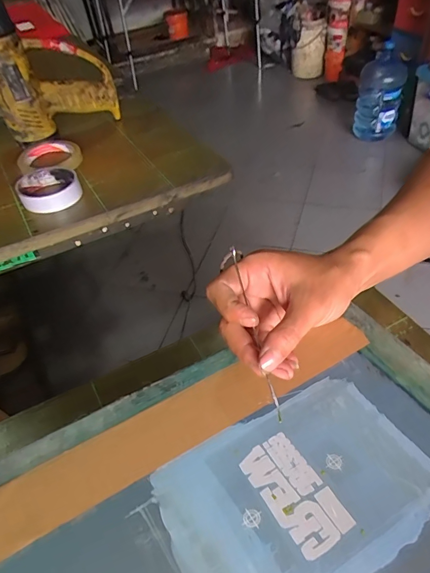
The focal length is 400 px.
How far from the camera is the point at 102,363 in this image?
4.898ft

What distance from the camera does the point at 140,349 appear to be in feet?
5.215

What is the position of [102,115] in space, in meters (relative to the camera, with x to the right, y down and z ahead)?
(-0.192, -0.285, 0.783)

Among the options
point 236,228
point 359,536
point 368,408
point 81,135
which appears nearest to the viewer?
point 359,536

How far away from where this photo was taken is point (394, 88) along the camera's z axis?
249.0cm

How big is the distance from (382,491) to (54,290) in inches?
67.49

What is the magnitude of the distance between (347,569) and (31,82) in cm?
74.6

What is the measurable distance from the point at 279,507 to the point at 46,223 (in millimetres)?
484

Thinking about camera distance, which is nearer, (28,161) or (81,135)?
(28,161)

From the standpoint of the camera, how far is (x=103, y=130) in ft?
2.562

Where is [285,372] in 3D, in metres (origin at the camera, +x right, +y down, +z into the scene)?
(0.054, 0.068, 0.289)

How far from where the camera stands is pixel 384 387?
295 mm

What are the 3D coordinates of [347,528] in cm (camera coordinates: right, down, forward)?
(8.2, 15.1, 21.5)

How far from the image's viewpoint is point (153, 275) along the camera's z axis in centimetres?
185.0

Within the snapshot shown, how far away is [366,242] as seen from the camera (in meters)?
0.339

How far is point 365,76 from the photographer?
2.550 metres

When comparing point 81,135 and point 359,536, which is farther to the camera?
point 81,135

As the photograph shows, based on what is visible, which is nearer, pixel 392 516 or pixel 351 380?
pixel 392 516

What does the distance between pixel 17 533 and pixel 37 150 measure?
62.2cm

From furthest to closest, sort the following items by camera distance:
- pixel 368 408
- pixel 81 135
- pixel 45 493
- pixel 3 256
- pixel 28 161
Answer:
pixel 81 135 > pixel 28 161 > pixel 3 256 > pixel 368 408 > pixel 45 493

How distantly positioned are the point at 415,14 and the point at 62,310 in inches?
95.82

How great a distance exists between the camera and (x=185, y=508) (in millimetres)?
232

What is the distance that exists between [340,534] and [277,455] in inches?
2.50
